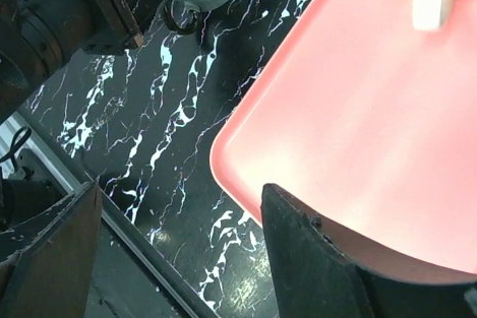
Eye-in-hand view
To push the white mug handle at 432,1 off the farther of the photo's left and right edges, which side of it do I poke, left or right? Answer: right
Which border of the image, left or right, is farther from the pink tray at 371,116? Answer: left
